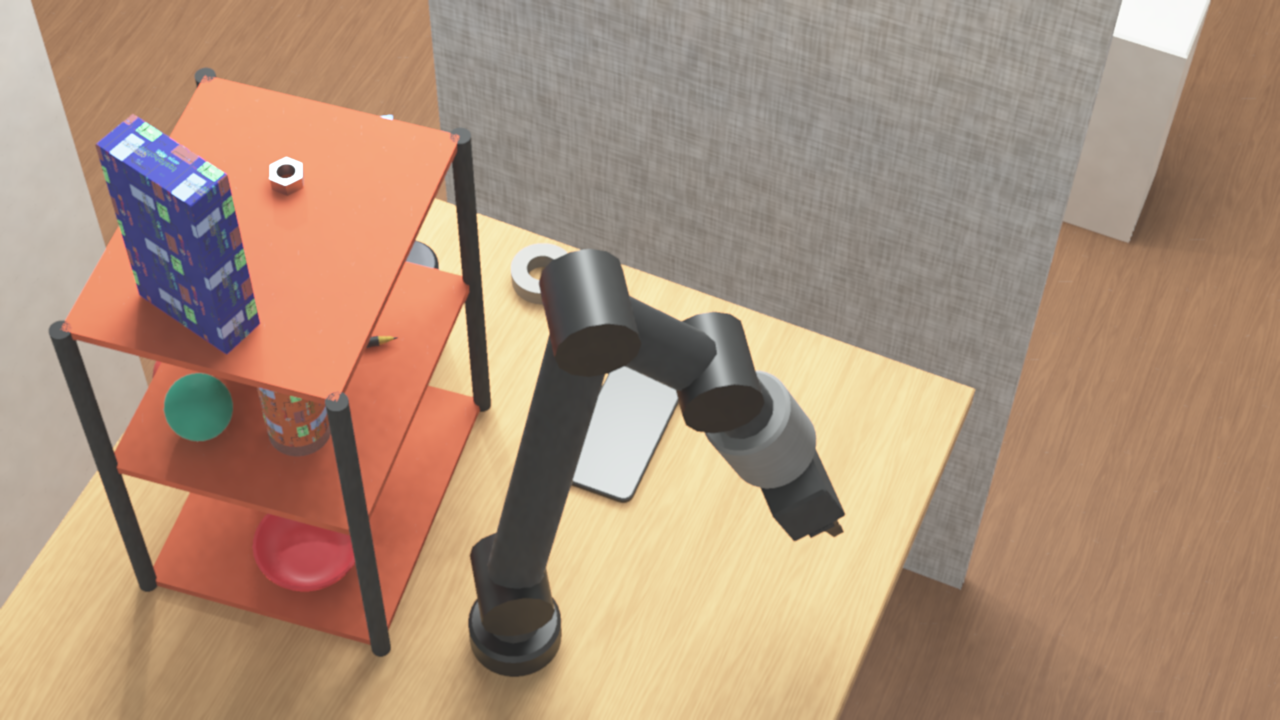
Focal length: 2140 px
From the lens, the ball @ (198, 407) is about 1.77 m away.
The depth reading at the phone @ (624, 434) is 2.06 m.
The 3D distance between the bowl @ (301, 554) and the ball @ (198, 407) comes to 0.25 m.
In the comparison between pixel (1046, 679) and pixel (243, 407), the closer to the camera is pixel (243, 407).
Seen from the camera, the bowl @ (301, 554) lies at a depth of 1.97 m.
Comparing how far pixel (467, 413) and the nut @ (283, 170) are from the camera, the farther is pixel (467, 413).
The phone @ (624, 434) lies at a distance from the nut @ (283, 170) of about 0.48 m.
